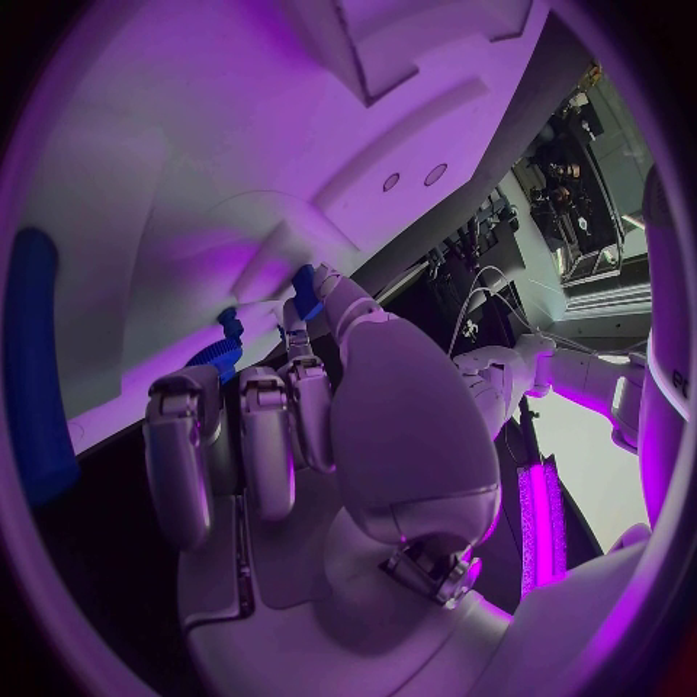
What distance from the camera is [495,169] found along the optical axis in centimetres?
21.5

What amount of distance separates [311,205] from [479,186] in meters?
0.353

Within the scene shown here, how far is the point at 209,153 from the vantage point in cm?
4.0

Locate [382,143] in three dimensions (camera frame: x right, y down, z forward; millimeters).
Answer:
(20, -83, 78)

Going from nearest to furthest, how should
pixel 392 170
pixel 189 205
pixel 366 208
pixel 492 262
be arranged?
pixel 189 205, pixel 392 170, pixel 366 208, pixel 492 262

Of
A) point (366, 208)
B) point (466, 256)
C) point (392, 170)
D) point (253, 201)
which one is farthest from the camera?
point (466, 256)

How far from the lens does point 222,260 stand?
84 millimetres

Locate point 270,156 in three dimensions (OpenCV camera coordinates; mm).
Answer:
(-27, -57, 57)

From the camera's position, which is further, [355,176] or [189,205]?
[355,176]

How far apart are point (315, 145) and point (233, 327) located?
105 millimetres

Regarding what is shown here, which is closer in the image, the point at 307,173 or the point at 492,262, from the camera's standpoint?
the point at 307,173

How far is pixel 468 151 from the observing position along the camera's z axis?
11.3 cm

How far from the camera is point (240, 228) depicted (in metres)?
0.076

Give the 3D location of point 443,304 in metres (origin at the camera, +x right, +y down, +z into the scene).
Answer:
(1.197, -0.410, 2.134)

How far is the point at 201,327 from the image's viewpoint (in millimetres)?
115

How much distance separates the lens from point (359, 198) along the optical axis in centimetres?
10.1

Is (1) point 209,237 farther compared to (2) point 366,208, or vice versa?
(2) point 366,208

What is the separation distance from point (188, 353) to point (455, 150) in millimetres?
239

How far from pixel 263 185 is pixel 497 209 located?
152.5cm

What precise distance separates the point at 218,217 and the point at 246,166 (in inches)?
0.81

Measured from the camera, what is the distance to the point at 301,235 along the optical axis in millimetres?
104

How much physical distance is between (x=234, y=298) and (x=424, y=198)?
0.585 feet

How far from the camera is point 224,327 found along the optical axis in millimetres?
123
